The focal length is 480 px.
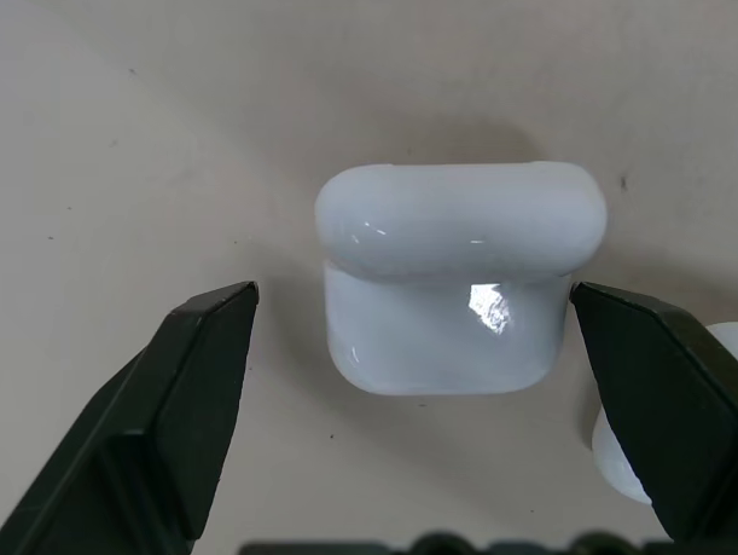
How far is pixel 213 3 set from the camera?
96 mm

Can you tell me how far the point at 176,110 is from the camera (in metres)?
0.102

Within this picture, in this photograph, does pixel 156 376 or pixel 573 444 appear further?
pixel 573 444

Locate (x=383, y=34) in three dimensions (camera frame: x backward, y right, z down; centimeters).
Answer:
(-9.5, 0.3, -4.9)

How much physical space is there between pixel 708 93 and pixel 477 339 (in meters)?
0.069

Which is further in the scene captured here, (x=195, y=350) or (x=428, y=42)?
(x=428, y=42)

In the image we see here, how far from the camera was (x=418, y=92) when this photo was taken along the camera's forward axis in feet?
0.319

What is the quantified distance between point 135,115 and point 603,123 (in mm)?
100

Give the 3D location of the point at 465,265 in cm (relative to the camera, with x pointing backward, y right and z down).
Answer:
(-7.7, 1.6, -0.2)

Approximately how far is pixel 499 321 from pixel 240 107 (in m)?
0.070

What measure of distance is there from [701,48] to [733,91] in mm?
11

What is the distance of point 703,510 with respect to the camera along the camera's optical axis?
0.212 ft

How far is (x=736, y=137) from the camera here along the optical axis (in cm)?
9.7

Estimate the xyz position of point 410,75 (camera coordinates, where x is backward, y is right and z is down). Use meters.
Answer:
(-0.097, 0.008, -0.041)

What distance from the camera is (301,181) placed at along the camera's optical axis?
10.4cm

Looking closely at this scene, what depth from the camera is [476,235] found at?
7.4cm

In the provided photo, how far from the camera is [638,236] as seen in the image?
10.2 cm

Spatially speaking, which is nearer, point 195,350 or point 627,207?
point 195,350

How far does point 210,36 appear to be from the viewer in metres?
0.098

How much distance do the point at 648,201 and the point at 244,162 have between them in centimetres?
8.8
